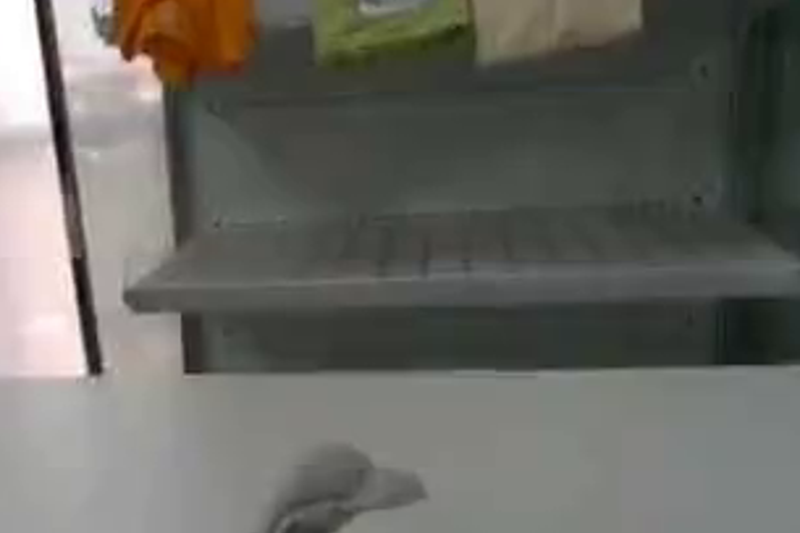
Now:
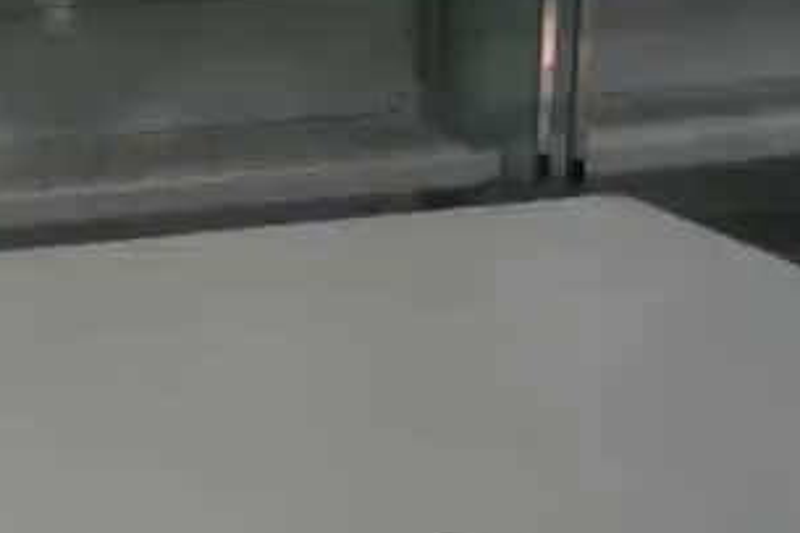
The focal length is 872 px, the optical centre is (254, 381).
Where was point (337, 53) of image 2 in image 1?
[643, 143]
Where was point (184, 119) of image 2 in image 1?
[476, 204]
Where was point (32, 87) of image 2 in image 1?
[332, 170]
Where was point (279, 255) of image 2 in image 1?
[615, 410]
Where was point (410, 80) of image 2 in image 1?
[723, 170]
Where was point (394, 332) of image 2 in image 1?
[756, 528]
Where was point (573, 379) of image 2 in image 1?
out of view
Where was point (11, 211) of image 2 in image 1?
[313, 296]
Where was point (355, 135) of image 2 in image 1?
[659, 230]
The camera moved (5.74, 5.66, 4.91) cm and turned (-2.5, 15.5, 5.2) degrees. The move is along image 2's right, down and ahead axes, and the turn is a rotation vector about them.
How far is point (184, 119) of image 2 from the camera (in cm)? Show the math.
Same point in image 1: (476, 204)
Lens distortion: small
With the camera's turn undone = (476, 204) rotated by (2.5, -15.5, -5.2) degrees = (219, 161)
Parallax in y = 161 - 119 = 42 px
Pixels from centre = 161 - 381 = -220 px
Depth = (focal length × move down - pixels from centre × move ahead) / parallax = (872 × 5.66 - (-220) × 4.91) / 42 = (4935.52 - (-1080.2)) / 42 = 6015.72 / 42 = 143.2 cm
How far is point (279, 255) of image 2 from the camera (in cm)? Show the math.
Same point in image 1: (615, 410)
Lens distortion: small
With the camera's turn undone = (615, 410) rotated by (2.5, -15.5, -5.2) degrees = (361, 351)
Parallax in y = 351 - 255 = 96 px
Pixels from centre = 351 - 381 = -30 px
Depth = (focal length × move down - pixels from centre × move ahead) / parallax = (872 × 5.66 - (-30) × 4.91) / 96 = (4935.52 - (-147.3)) / 96 = 5082.82 / 96 = 52.9 cm
